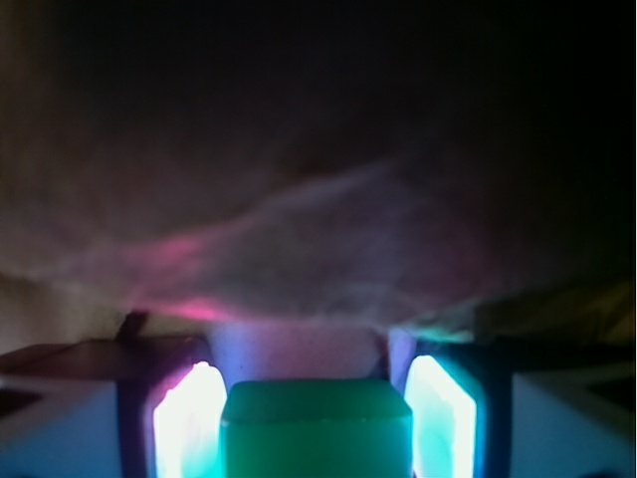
**Could you tell me how far apart point (121, 424) and point (131, 396) really are? Don't use digits.**
Five millimetres

**Checking: how far is point (493, 441) from my camera right now? Don't use digits.**
Fifty millimetres

**How far do you reckon point (493, 441) is from point (123, 429)? Don't use digits.**
Fifty-nine millimetres

**If I'm looking through this camera, how far away is point (121, 424)? Don't use digits.**
Forty-eight millimetres

**What's the depth of point (123, 429) in this frame? Don't use digits.**
Forty-eight millimetres

